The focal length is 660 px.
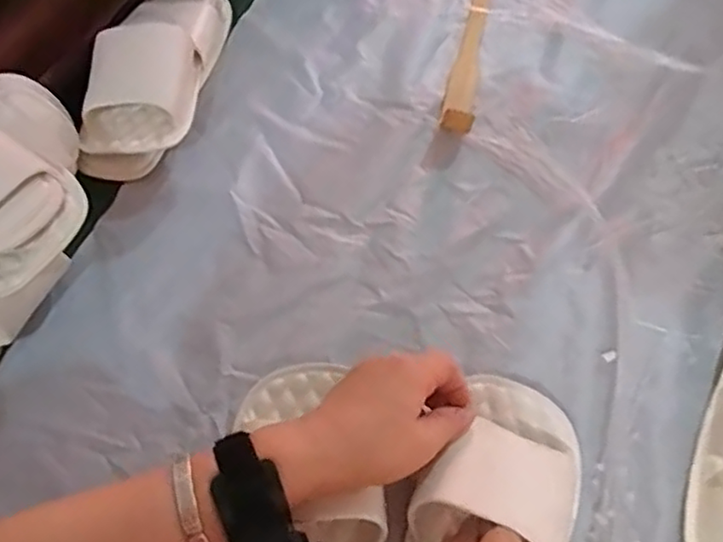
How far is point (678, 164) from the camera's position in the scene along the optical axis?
0.604 meters

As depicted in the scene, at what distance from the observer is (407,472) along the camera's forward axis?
1.225ft

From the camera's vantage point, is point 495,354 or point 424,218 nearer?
point 495,354

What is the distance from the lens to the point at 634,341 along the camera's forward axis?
0.504 m

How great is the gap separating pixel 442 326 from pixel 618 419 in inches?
5.28

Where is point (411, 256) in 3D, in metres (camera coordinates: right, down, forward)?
(0.038, -0.010, 0.537)

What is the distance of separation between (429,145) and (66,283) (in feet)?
1.080

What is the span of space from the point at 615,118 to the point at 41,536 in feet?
1.864

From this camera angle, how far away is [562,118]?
24.70 inches

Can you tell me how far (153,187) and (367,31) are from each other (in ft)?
0.882

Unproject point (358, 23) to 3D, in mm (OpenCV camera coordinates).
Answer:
(-6, -241, 679)

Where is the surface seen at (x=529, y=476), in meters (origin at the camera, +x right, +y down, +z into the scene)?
(0.101, 0.127, 0.410)

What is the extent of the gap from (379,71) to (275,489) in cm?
43.8

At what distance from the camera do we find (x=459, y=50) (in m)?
0.671

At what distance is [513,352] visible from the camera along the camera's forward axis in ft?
1.635

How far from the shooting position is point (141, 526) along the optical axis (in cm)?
31.3

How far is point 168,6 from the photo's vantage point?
2.053ft

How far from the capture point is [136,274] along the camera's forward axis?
1.672 feet

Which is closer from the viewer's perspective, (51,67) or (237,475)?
(237,475)

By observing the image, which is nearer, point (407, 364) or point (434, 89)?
point (407, 364)

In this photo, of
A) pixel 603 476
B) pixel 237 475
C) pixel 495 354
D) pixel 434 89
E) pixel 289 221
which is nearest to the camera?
pixel 237 475

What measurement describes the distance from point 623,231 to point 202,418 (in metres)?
0.361

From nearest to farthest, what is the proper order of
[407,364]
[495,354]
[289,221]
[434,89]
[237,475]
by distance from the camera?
[237,475] → [407,364] → [495,354] → [289,221] → [434,89]
